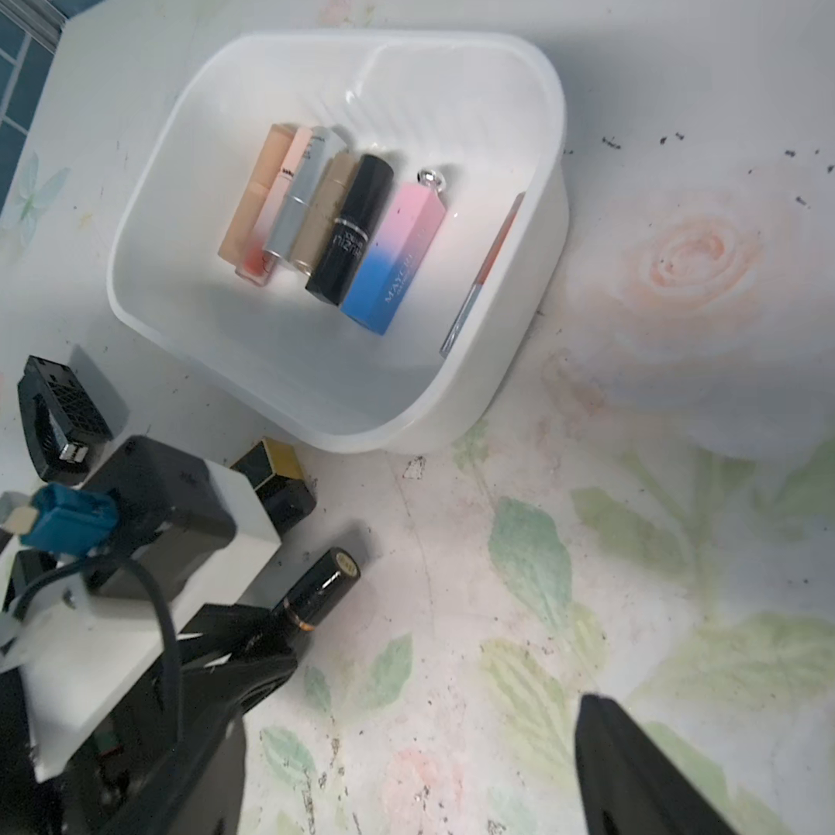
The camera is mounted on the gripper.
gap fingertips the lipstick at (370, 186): 25.1 cm
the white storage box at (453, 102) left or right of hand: right
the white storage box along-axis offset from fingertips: 21.9 cm
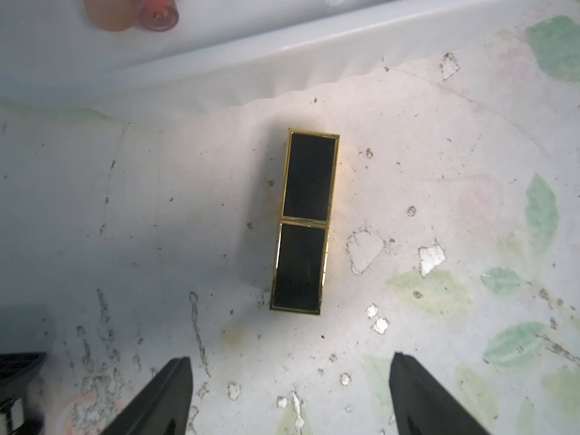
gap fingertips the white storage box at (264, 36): 9.6 cm
